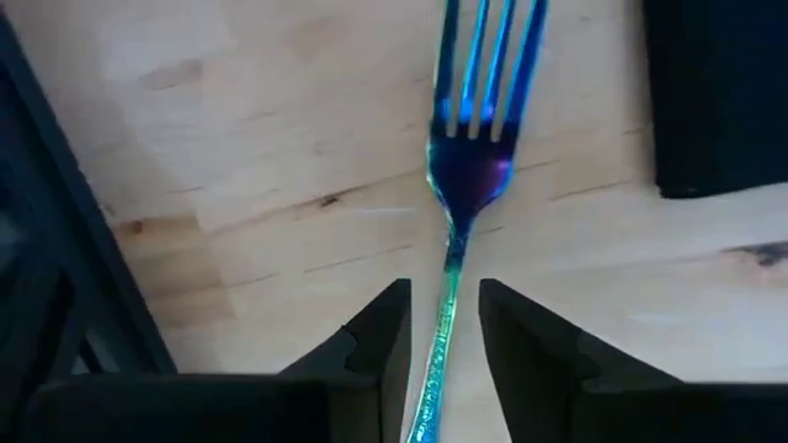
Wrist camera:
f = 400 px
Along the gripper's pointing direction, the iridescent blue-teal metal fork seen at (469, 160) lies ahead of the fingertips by 12 millimetres.
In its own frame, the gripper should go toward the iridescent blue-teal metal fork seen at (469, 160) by 10 millimetres right and 35 millimetres up.
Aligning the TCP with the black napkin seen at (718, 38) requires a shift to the right.
